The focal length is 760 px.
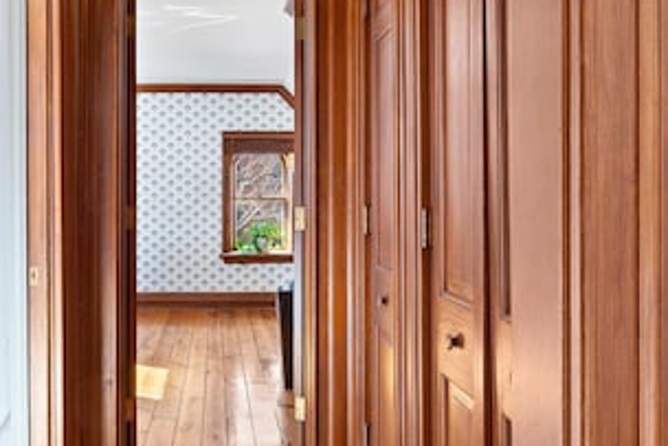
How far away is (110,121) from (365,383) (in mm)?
1424

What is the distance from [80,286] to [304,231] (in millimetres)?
931

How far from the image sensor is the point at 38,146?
8.32 feet

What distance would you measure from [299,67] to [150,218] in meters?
5.67

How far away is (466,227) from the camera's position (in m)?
1.82

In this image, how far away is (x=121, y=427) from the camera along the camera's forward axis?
10.1 feet

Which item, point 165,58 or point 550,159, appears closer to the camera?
point 550,159

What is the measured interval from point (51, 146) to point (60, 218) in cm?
26

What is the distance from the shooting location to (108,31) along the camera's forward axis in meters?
2.89

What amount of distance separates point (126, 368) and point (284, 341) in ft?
6.43

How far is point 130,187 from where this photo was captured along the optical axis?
311 cm

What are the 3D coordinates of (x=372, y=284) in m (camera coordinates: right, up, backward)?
(0.13, -0.23, -2.92)

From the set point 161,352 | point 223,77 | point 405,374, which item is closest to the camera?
point 405,374

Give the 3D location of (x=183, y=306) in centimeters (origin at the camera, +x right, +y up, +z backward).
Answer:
(-175, -96, -859)

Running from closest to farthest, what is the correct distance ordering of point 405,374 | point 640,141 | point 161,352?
point 640,141
point 405,374
point 161,352

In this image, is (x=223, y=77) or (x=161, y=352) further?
(x=223, y=77)

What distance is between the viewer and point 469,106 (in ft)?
5.84

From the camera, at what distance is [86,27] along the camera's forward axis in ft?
9.14

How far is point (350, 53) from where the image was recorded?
2.97m

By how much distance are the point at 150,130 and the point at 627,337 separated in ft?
26.4

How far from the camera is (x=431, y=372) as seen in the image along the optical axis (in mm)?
2099

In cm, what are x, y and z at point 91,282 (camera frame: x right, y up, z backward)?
(-96, -23, -288)
